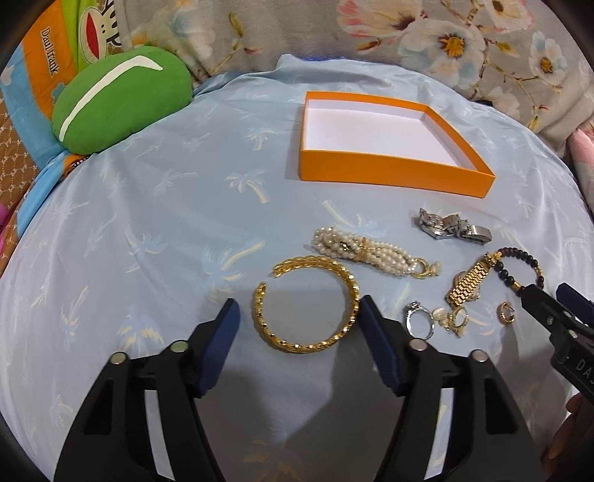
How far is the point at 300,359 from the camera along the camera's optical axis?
106 millimetres

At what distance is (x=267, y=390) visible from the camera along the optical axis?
0.096 meters

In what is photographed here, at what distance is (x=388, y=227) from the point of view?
0.163 m

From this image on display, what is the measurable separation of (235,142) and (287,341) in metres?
0.233

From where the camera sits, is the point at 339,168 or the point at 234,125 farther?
the point at 234,125

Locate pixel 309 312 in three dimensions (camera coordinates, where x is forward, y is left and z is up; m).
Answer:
(0.123, -0.007, -0.040)

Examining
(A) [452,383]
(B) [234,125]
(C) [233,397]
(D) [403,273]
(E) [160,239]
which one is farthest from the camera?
(B) [234,125]

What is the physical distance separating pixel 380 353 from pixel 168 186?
230 millimetres

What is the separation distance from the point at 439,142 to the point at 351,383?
32.5cm

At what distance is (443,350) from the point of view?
10.2 cm

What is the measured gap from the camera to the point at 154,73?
0.321 metres

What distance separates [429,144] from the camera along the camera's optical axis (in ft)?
0.837

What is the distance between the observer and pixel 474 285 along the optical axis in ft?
0.391

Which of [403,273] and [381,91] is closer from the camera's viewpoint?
[403,273]

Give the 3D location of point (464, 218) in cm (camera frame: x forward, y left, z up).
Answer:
(16.8, -15.3, 2.1)

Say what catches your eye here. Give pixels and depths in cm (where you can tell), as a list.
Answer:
- gold bangle (307,304)
- orange box (394,174): 18.6 cm

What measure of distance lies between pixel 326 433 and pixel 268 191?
0.179 metres

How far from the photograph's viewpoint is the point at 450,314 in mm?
113
